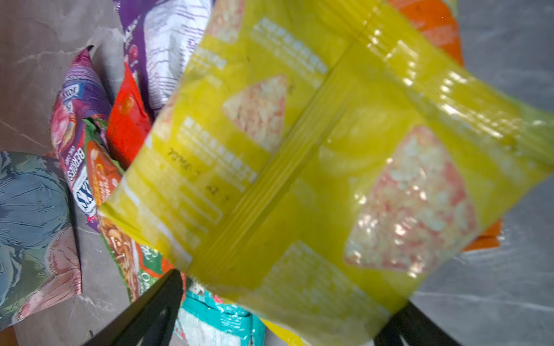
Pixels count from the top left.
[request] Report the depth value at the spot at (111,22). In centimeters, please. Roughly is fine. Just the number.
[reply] 21
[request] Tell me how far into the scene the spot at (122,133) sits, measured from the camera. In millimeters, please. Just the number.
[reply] 131
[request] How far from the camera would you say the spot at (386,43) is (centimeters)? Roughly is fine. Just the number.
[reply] 7
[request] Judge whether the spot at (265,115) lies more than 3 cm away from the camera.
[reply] Yes
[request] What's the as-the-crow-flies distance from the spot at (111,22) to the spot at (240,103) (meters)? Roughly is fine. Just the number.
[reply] 0.26
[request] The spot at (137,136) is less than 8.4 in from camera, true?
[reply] Yes
